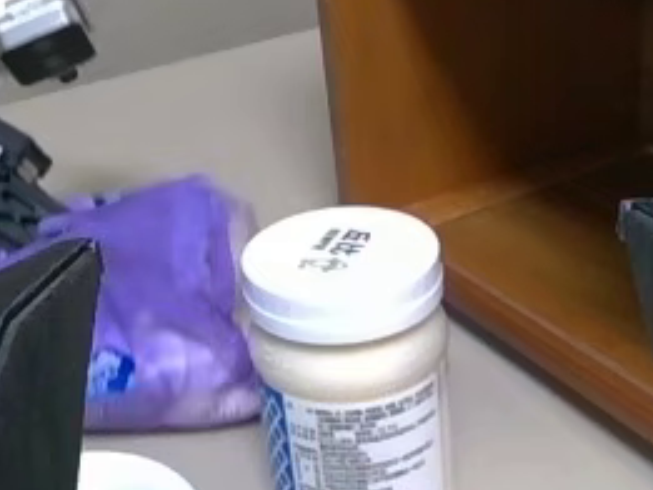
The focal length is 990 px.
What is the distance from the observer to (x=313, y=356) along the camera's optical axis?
258 mm

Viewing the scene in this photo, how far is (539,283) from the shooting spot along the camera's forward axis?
1.247 ft

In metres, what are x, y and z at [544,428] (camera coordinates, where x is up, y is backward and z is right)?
(-0.060, -0.336, 0.071)

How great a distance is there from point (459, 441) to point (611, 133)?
0.22 metres

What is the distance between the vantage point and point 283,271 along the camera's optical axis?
262 millimetres

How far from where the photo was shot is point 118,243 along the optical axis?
37.7 centimetres

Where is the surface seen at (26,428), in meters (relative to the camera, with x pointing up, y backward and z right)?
(-0.016, -0.083, -0.025)

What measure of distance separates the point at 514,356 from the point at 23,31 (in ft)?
0.83

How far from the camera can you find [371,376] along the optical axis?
10.14 inches

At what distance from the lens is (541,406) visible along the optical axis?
1.141 ft

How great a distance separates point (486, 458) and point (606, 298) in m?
0.08

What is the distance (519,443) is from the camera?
1.082 feet

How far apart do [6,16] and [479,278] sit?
0.780ft

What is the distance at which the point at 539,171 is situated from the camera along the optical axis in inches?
18.80

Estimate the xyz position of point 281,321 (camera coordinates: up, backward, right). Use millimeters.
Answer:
(-19, -255, -12)

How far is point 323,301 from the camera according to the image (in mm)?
251
